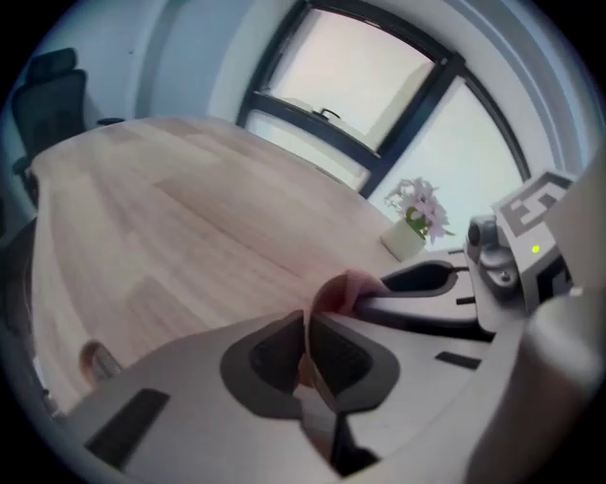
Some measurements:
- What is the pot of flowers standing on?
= The table
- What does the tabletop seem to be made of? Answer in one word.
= Wood
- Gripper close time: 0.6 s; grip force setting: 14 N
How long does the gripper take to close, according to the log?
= 0.6 s
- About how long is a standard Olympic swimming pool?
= An Olympic swimming pool is 50 metres long.
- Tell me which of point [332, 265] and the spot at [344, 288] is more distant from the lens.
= point [332, 265]
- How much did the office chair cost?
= The photo doesn't show what the chair cost, so I can't tell.
